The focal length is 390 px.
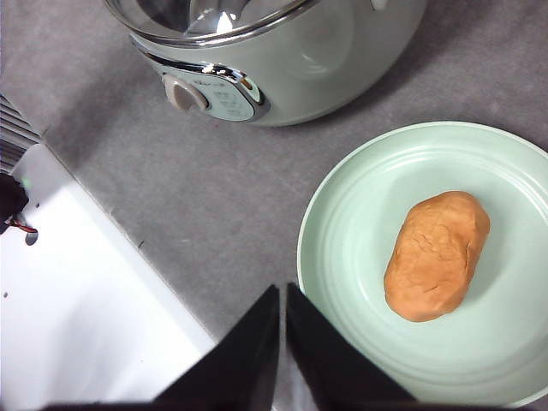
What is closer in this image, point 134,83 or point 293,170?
point 293,170

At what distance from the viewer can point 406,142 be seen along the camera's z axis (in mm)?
302

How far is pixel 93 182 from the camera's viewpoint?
43.3 centimetres

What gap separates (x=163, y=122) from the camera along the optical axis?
419mm

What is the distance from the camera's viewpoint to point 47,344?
0.398 meters

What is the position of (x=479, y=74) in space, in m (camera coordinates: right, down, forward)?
(0.159, -0.105, 0.314)

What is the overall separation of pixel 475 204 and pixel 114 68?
0.424m

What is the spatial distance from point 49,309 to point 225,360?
411mm

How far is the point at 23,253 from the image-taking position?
443mm

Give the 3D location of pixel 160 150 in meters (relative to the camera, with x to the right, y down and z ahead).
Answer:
(-0.128, -0.057, 0.411)

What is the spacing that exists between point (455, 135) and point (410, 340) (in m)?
0.153

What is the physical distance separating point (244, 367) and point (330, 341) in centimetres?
2.2

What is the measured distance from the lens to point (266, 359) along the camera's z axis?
8.6 centimetres

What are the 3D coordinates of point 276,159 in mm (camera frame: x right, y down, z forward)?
(-5, -42, 360)

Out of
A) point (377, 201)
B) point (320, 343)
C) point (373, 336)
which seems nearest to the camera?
point (320, 343)

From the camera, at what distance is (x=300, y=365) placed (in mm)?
86

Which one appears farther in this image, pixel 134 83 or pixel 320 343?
pixel 134 83

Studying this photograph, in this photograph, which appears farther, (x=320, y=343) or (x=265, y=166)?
(x=265, y=166)

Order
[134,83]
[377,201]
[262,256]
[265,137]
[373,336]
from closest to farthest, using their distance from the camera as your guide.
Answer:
[373,336] → [377,201] → [262,256] → [265,137] → [134,83]

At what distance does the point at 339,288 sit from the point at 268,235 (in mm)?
81

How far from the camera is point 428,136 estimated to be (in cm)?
29.7

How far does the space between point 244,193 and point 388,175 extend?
0.432 feet

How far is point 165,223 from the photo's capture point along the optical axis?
0.385 meters
